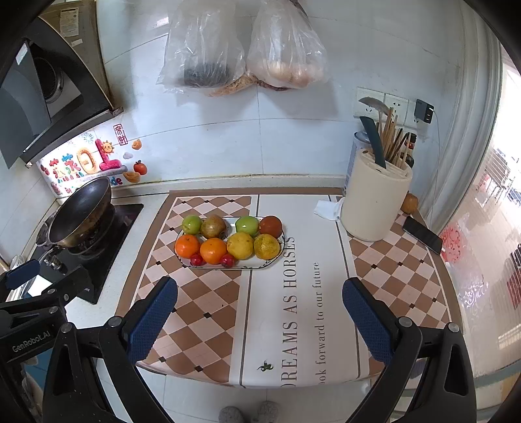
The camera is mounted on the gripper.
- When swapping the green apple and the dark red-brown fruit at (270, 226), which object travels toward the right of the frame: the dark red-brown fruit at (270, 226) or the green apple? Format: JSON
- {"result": "the green apple"}
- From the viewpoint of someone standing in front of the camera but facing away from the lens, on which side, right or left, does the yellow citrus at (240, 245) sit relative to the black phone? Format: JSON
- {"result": "left"}
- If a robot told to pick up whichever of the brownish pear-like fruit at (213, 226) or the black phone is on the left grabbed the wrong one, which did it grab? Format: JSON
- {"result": "the black phone"}
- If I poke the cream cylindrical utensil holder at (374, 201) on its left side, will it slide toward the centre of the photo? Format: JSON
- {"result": "no"}
